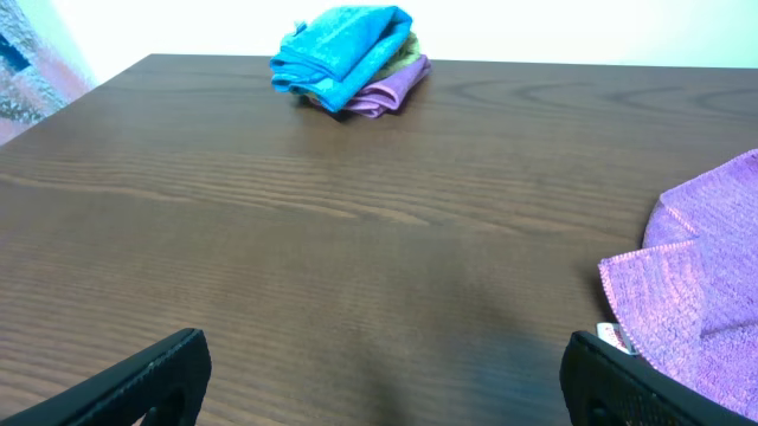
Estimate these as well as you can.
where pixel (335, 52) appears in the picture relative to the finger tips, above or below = above
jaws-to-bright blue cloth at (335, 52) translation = 4.8 centimetres to the left, 4.7 centimetres up, 36.2 centimetres forward
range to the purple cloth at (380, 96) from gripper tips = 38.5 centimetres
